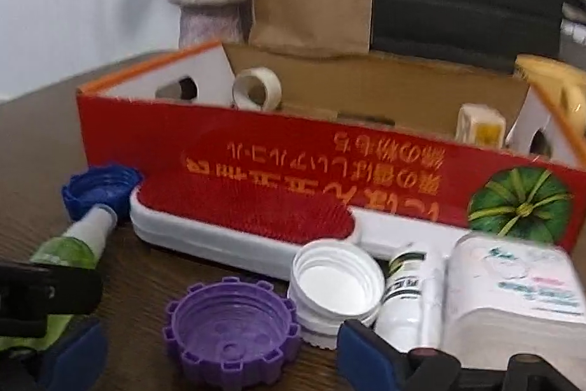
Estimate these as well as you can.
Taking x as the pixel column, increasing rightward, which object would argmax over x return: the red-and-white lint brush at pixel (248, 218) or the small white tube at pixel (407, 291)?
The small white tube.
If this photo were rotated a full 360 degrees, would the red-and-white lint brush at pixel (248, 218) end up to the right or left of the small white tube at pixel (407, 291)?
Left.
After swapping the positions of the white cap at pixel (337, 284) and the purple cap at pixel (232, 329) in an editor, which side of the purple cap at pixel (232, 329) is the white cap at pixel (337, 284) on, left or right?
Left.
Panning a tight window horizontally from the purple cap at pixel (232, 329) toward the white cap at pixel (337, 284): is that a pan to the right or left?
Right.
